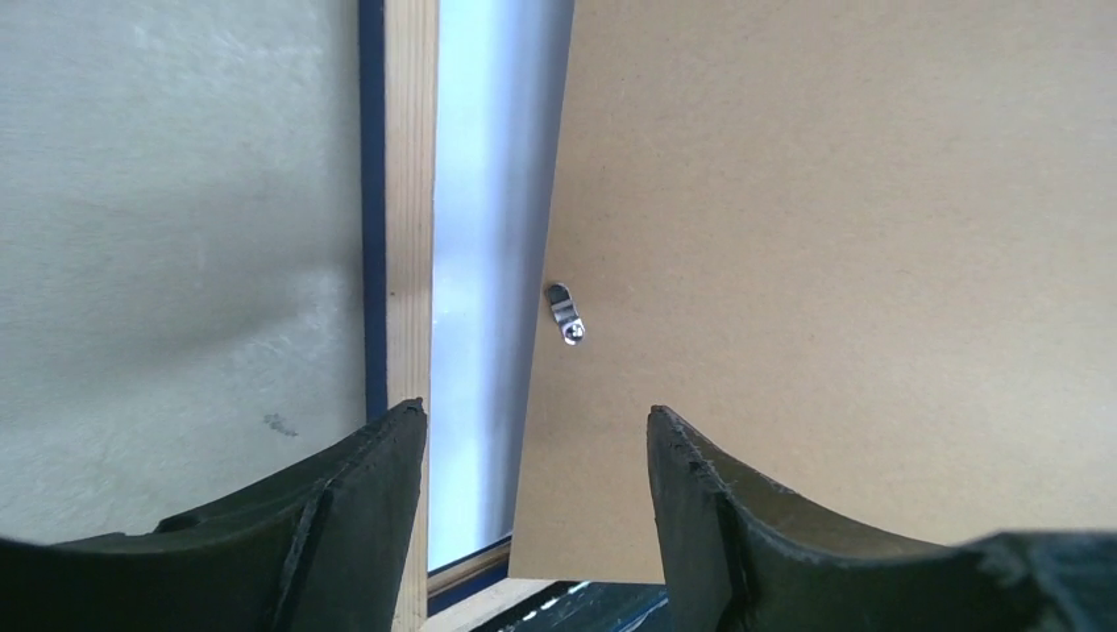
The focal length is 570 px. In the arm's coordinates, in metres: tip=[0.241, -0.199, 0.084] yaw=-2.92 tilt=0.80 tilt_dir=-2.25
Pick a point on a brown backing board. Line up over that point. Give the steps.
Brown backing board: pixel (831, 240)
Where the gripper would land: (421, 333)
Error right in the picture ≈ 0.111 m
Error up in the picture ≈ 0.033 m
Picture right, in the arm's axes = (cos(yaw), sin(yaw)) = (cos(-2.92), sin(-2.92)) = (-0.976, -0.220)
Picture up, in the arm's axes = (-sin(yaw), cos(yaw)) = (0.220, -0.976)
Move = error right * picture right + error up * picture up = 0.111 * (-0.976, -0.220) + 0.033 * (0.220, -0.976) = (-0.101, -0.057) m
Target = tip + move = (0.241, -0.199) + (-0.101, -0.057) = (0.140, -0.256) m
Length of the move = sqrt((-0.101)^2 + (-0.057)^2) = 0.116 m
Lined up before the move (within 0.02 m)? 0.116 >= 0.02, so no
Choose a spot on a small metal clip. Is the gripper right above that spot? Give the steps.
Small metal clip: pixel (564, 310)
Where the gripper would land: (421, 333)
Error right in the picture ≈ 0.043 m
Error up in the picture ≈ 0.007 m
Picture right, in the arm's axes = (cos(yaw), sin(yaw)) = (cos(-2.92), sin(-2.92)) = (-0.976, -0.220)
Picture up, in the arm's axes = (-sin(yaw), cos(yaw)) = (0.220, -0.976)
Move = error right * picture right + error up * picture up = 0.043 * (-0.976, -0.220) + 0.007 * (0.220, -0.976) = (-0.040, -0.016) m
Target = tip + move = (0.241, -0.199) + (-0.040, -0.016) = (0.201, -0.215) m
Length of the move = sqrt((-0.040)^2 + (-0.016)^2) = 0.043 m
Lined up (within 0.02 m)? 0.043 >= 0.02, so no
